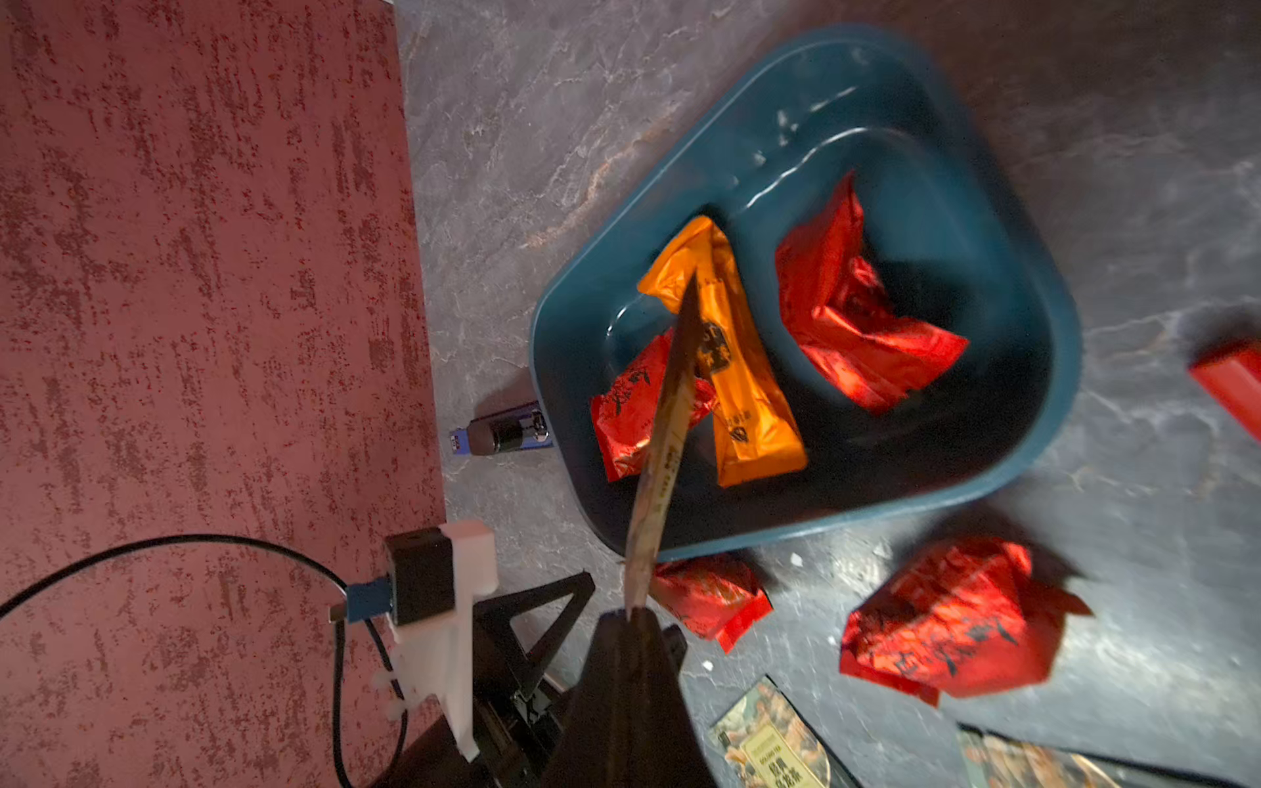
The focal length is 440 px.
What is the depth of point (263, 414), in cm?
48.8
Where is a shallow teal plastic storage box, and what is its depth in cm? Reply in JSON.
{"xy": [1009, 224], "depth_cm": 12.6}
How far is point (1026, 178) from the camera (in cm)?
16.9
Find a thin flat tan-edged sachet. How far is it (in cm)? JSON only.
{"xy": [778, 746], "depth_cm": 28.3}
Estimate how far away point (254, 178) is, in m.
0.46
